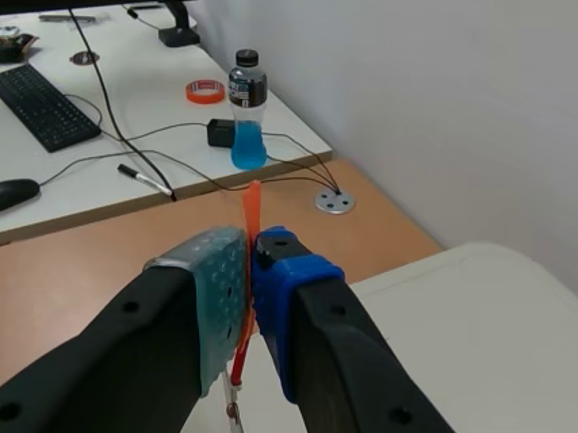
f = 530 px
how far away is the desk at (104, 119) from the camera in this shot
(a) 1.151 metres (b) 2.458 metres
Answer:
(a)
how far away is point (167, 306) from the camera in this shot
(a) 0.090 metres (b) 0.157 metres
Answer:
(a)
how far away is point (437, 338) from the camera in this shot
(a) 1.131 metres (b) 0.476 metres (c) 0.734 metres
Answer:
(b)
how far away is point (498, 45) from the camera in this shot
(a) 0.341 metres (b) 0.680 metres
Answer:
(b)
